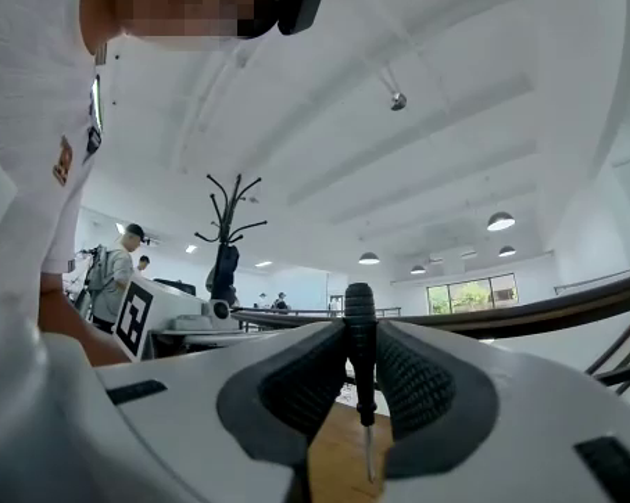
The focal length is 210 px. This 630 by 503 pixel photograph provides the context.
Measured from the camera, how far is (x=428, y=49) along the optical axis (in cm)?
170.1

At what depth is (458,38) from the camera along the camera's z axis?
141.4 cm

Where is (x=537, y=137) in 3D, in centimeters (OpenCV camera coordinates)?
(445.0, -219.3, 236.0)

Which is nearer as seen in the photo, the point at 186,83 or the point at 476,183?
the point at 186,83

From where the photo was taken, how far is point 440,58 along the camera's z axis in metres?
1.780

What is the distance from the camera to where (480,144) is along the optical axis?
3.002 meters

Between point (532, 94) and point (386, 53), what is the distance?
2.664m

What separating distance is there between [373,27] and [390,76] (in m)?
0.772

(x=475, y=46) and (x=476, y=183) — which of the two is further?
(x=476, y=183)

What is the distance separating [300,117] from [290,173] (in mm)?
1704

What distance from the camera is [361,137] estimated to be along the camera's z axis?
3533 millimetres

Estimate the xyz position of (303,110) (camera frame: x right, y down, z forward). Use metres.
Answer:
(-0.286, -2.356, 3.087)

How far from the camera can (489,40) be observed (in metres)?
1.272

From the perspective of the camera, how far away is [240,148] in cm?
410.5

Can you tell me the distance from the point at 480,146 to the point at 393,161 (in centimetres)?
190.7

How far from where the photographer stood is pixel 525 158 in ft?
9.317

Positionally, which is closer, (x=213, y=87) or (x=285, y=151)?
(x=213, y=87)
